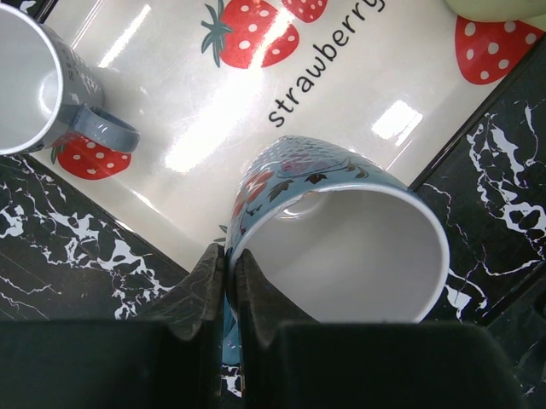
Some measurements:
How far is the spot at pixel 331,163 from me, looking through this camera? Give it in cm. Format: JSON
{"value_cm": 13.8}
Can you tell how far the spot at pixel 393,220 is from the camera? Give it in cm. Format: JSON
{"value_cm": 16.4}
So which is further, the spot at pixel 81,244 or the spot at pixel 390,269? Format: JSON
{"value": "spot at pixel 81,244"}
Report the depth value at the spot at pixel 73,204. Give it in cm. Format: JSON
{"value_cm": 25.9}
